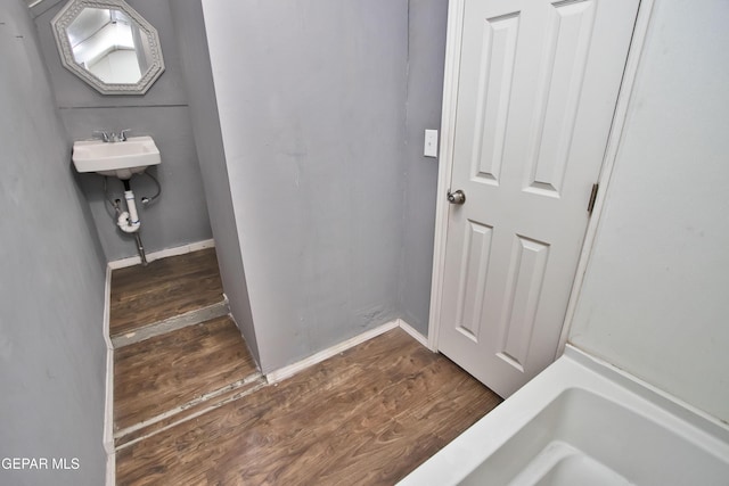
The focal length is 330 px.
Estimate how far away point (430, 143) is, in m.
1.601
